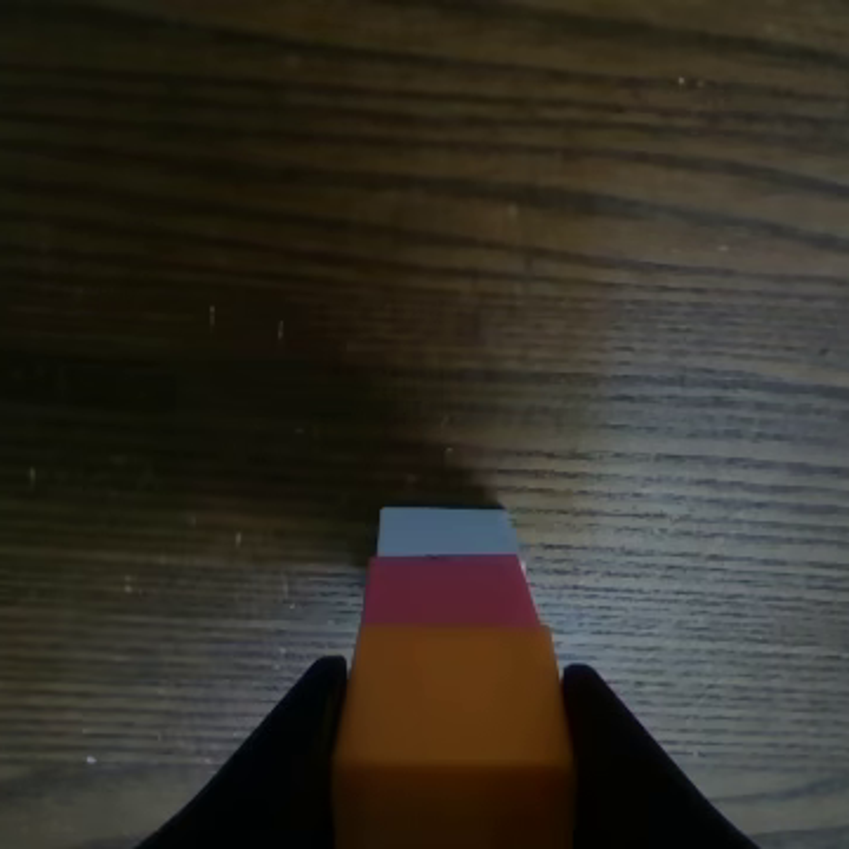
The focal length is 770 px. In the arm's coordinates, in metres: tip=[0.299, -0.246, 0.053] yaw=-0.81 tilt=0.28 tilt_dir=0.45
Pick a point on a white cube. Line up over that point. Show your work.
White cube: at (442, 531)
Spot straight below the gripper: (446, 707)
Error right in the image: about 0.003 m
Error up in the image: about 0.006 m
Image right, in the arm's axes = (cos(yaw), sin(yaw)) = (cos(-0.81), sin(-0.81)) = (0.689, -0.724)
Image up, in the arm's axes = (-sin(yaw), cos(yaw)) = (0.724, 0.689)
Move = error right * image right + error up * image up = 0.003 * (0.689, -0.724) + 0.006 * (0.724, 0.689) = (0.006, 0.002) m
Goal = tip + move = (0.299, -0.246) + (0.006, 0.002) = (0.305, -0.244) m
Distance to move = sqrt(0.006^2 + 0.002^2) = 0.006 m
Lined up already (within 0.02 m)? 0.006 < 0.02, so yes
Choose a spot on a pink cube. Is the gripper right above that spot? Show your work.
Pink cube: at (453, 593)
Spot straight below the gripper: (446, 707)
Error right in the image: about 0.003 m
Error up in the image: about 0.006 m
Image right, in the arm's axes = (cos(yaw), sin(yaw)) = (cos(-0.81), sin(-0.81)) = (0.689, -0.724)
Image up, in the arm's axes = (-sin(yaw), cos(yaw)) = (0.724, 0.689)
Move = error right * image right + error up * image up = 0.003 * (0.689, -0.724) + 0.006 * (0.724, 0.689) = (0.006, 0.002) m
Goal = tip + move = (0.299, -0.246) + (0.006, 0.002) = (0.305, -0.244) m
Distance to move = sqrt(0.006^2 + 0.002^2) = 0.006 m
Lined up (within 0.02 m)? 0.006 < 0.02, so yes
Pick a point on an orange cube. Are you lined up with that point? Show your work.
Orange cube: at (442, 694)
Spot straight below the gripper: (446, 707)
Error right in the image: about -0.001 m
Error up in the image: about 0.006 m
Image right, in the arm's axes = (cos(yaw), sin(yaw)) = (cos(-0.81), sin(-0.81)) = (0.689, -0.724)
Image up, in the arm's axes = (-sin(yaw), cos(yaw)) = (0.724, 0.689)
Move = error right * image right + error up * image up = -0.001 * (0.689, -0.724) + 0.006 * (0.724, 0.689) = (0.004, 0.005) m
Goal = tip + move = (0.299, -0.246) + (0.004, 0.005) = (0.303, -0.241) m
Distance to move = sqrt(0.004^2 + 0.005^2) = 0.006 m
Lined up (within 0.02 m)? 0.006 < 0.02, so yes
